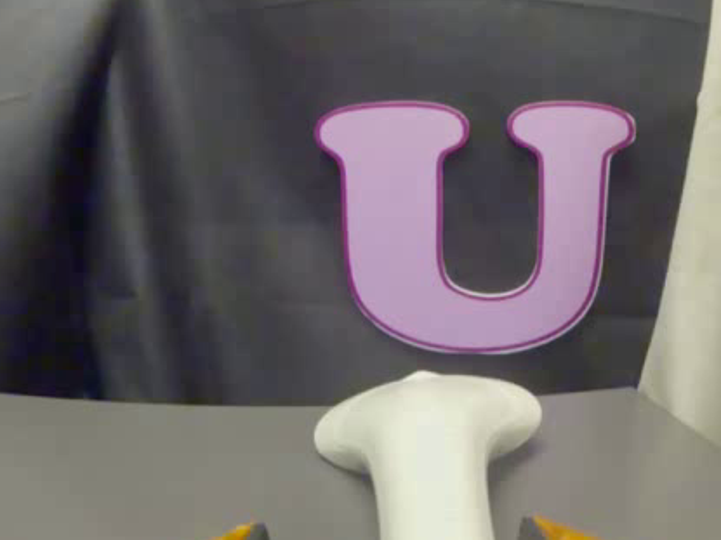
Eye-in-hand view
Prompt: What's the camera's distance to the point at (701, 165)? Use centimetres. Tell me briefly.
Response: In camera coordinates, the point at (701, 165) has a depth of 27.3 centimetres.

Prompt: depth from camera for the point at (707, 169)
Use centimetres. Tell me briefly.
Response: The distance between the lens and the point at (707, 169) is 26.5 centimetres.

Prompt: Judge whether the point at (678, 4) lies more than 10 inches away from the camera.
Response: yes

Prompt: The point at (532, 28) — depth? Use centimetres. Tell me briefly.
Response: From where the picture was taken, the point at (532, 28) is about 52.1 centimetres away.

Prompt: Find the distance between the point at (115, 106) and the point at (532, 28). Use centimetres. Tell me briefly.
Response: Measured point to point, the point at (115, 106) and the point at (532, 28) are 42.9 centimetres apart.

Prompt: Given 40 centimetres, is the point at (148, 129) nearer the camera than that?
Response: no

